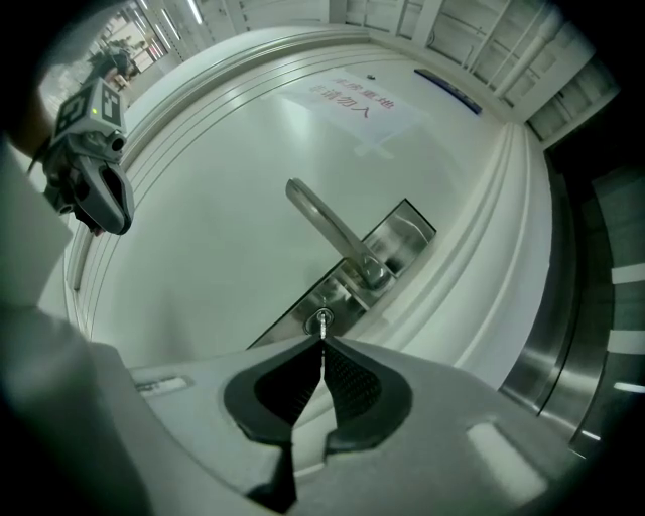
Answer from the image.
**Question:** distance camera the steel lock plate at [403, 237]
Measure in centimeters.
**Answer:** 18.8 cm

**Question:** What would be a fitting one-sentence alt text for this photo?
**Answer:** A fisheye view shows a gripper reaching toward the lock of a white door.

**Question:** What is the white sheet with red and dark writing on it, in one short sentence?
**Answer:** It is a paper sign with Chinese characters stuck to the door.

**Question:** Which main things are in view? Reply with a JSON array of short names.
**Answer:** ["white door", "lever handle", "metal lock plate", "paper sign", "gripper with black fingertips", "second gripper with a marker"]

